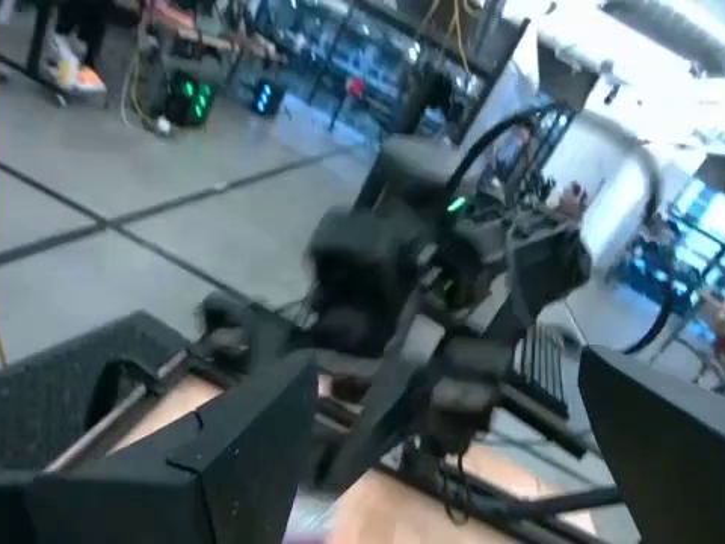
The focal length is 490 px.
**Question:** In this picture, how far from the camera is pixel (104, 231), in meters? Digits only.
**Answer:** 2.551

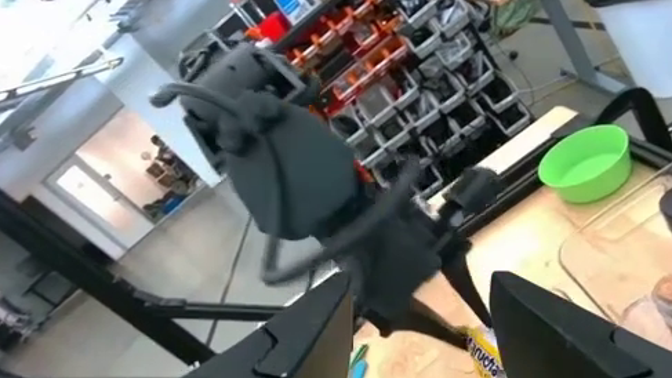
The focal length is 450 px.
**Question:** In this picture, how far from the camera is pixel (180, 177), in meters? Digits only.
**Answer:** 5.112

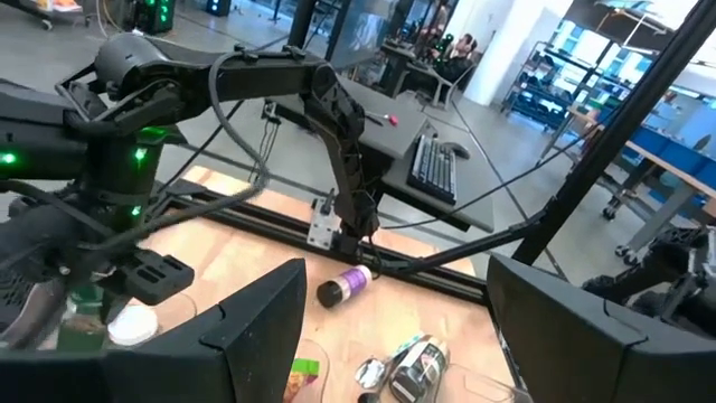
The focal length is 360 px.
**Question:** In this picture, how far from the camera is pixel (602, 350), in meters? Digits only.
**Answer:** 0.061

